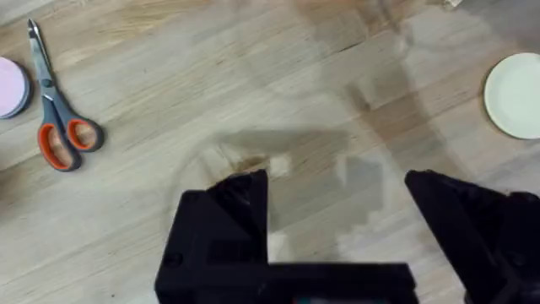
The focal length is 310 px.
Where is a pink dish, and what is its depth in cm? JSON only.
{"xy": [13, 89], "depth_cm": 40.1}
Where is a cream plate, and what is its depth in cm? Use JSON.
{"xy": [515, 95], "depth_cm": 40.8}
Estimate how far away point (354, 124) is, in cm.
41.2
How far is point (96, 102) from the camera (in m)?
0.41
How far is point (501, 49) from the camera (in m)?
0.42
